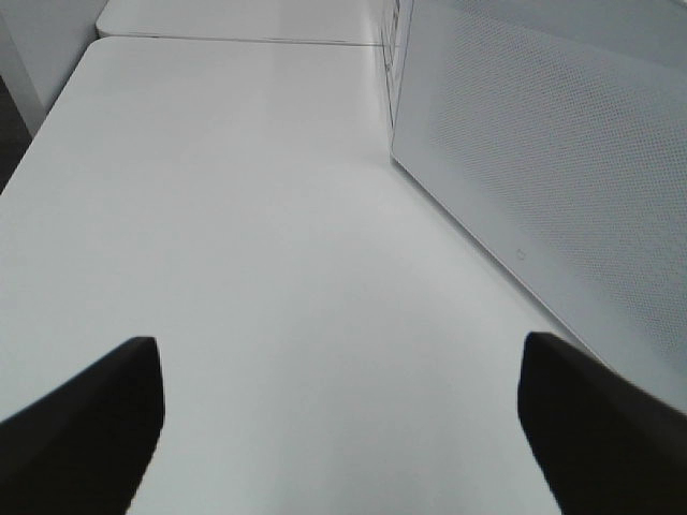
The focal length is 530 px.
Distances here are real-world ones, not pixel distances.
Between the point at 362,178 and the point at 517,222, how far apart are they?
0.528 feet

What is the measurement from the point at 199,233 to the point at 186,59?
0.29 meters

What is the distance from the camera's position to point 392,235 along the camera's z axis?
1.515 feet

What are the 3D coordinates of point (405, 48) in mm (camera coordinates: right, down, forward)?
(53, -154, 443)

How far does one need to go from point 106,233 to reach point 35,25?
10.51 inches

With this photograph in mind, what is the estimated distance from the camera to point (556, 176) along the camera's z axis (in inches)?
14.07

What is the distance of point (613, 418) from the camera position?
8.6 centimetres

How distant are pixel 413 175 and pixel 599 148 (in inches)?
7.97

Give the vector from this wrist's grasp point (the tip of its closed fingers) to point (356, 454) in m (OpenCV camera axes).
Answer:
(0.010, 0.106, 0.211)

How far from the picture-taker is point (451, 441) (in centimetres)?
34.1

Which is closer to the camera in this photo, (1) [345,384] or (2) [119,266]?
(1) [345,384]

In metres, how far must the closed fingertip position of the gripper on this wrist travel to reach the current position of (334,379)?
0.26

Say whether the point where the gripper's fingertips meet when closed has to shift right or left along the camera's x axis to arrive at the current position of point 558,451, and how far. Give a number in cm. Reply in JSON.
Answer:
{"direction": "right", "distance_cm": 4.2}

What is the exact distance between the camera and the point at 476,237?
45.8cm

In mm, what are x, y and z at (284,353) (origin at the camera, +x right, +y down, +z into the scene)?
(-40, 85, 378)

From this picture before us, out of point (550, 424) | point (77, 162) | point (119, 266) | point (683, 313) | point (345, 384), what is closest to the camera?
point (550, 424)

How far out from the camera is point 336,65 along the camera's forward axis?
64.3cm

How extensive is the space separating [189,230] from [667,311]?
0.36 metres

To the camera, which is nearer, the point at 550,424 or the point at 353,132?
the point at 550,424

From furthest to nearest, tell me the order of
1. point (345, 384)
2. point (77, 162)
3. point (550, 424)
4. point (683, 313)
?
point (77, 162) > point (345, 384) > point (683, 313) > point (550, 424)

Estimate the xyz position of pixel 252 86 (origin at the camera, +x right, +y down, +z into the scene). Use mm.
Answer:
(-102, -169, 609)

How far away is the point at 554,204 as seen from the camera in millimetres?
369

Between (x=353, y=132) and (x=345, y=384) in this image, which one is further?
(x=353, y=132)

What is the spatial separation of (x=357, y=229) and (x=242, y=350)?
151 millimetres

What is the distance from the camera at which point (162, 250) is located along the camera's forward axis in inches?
17.26

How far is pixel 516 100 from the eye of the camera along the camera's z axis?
0.36 metres

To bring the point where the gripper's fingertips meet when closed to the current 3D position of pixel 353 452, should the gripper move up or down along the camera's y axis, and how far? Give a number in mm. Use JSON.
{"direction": "down", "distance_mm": 105}
